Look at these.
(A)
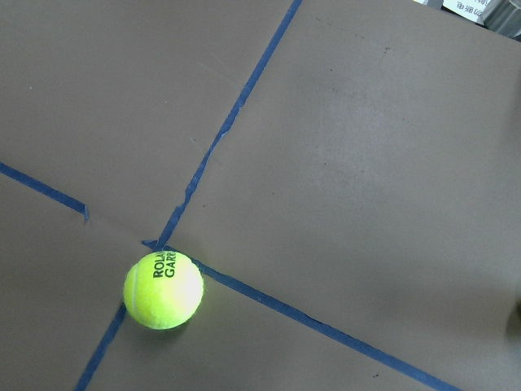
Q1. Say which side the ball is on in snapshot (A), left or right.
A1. left

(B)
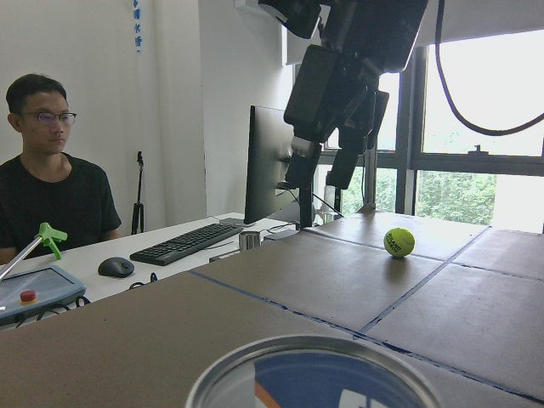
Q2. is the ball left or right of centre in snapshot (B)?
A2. right

